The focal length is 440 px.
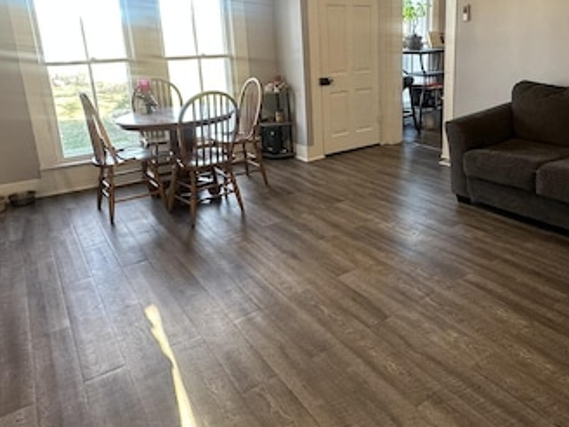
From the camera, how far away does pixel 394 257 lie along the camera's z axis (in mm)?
2637

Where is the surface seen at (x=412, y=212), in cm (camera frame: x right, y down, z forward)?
(97, -2, 322)

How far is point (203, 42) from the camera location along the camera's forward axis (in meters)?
4.45

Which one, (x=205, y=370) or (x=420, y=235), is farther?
(x=420, y=235)

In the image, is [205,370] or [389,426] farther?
[205,370]

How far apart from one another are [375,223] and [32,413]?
2050 millimetres

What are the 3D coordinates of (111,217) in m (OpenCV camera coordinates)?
(-1.23, -0.01, 3.57)

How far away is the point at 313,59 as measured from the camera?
14.3 ft

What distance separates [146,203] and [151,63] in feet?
4.47

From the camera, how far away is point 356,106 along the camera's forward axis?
4.82 m

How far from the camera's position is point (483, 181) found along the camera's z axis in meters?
3.00

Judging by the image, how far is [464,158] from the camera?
3.03m

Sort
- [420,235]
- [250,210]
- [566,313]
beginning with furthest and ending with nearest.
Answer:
[250,210] → [420,235] → [566,313]

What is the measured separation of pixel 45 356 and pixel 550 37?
3.77m

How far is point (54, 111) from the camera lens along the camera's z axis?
4.07 meters

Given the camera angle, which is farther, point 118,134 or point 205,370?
point 118,134

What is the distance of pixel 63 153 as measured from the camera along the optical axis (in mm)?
4230

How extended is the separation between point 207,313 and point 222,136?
1.55 meters

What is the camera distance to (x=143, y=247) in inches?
123

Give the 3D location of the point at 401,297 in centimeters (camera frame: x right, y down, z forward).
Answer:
(61, 41, 227)

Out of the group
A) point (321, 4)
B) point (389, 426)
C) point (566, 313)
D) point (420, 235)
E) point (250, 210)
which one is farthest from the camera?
point (321, 4)

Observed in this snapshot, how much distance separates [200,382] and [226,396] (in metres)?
0.14

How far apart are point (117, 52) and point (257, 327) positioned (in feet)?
10.1
